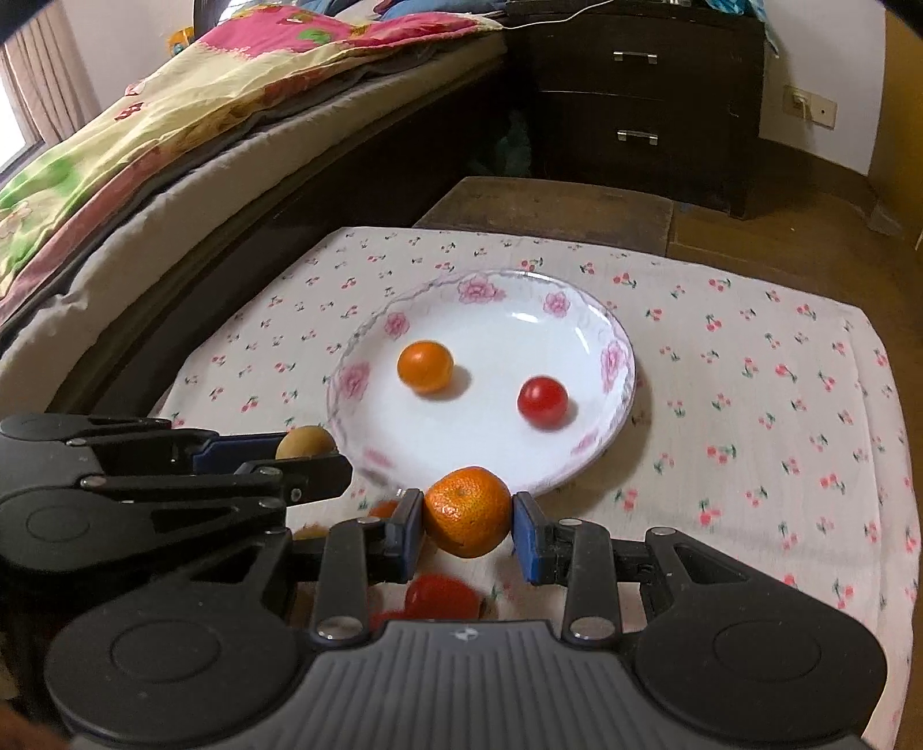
Input: I need the width of the mandarin @ (469, 506).
Output: About 30 mm, judging by the image.
Input: The small red fruit @ (543, 397) — how wide is it in reality?
Output: About 28 mm, judging by the image.
Input: Give me the direct distance from the mandarin @ (469, 506) to the white flowered plate @ (507, 326).
Output: About 190 mm apart.
Input: Estimate, in the real 3D scene, the distance from the tan round fruit @ (306, 441) to the small red fruit @ (543, 397).
Output: approx 127 mm
Input: Hey, which is nearer the camera, the mandarin @ (469, 506) or the white flowered plate?
Output: Looks like the mandarin.
